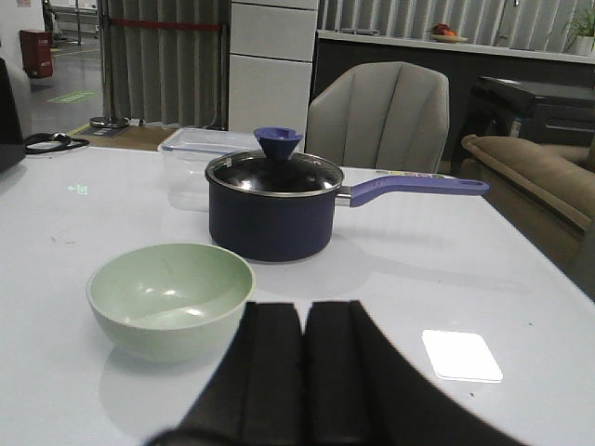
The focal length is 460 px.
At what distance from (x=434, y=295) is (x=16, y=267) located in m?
0.454

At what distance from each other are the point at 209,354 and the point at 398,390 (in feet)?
1.114

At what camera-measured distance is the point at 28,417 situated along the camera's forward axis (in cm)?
31.9

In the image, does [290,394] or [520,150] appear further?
[520,150]

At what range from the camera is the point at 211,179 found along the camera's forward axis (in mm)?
541

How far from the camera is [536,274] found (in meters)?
0.582

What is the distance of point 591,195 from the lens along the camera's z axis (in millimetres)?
1140

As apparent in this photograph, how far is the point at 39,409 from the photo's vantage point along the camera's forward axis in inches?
12.85

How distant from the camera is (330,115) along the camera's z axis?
5.102ft

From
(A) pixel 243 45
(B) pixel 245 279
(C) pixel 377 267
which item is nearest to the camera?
(B) pixel 245 279

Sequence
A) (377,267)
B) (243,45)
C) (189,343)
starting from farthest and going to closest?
(243,45) → (377,267) → (189,343)

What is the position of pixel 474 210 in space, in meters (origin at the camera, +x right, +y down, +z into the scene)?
(0.303, -0.003, 0.773)

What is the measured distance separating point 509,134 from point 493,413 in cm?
168.1

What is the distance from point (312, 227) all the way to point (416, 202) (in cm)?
30.7

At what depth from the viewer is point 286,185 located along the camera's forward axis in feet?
1.758

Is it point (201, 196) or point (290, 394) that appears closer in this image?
point (290, 394)

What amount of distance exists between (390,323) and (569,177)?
1.032 meters

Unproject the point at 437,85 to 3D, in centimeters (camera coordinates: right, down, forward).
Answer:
(45.8, -40.8, 147.4)

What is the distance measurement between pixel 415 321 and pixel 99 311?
0.297m

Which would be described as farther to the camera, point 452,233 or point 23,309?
point 452,233

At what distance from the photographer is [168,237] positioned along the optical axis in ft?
1.920

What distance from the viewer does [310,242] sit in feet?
1.815

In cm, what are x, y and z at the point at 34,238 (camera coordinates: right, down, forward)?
(-30.9, 3.1, 55.0)
